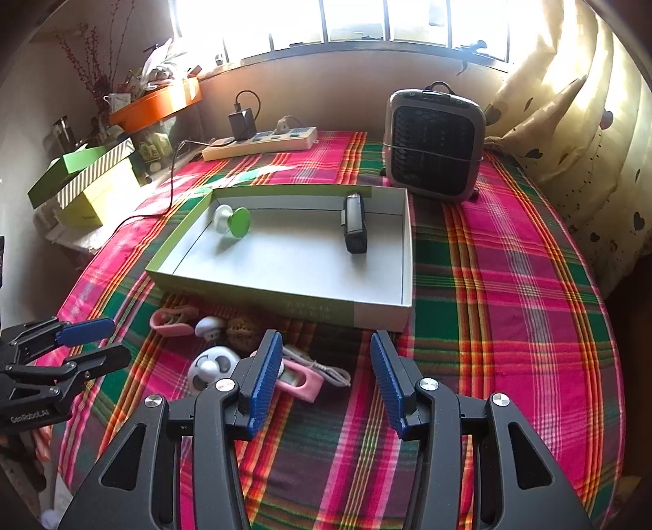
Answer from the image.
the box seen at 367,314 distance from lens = 165mm.
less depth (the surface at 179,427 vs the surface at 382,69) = The surface at 179,427.
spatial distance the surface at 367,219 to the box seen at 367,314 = 133mm.
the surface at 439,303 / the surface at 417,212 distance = 125mm.
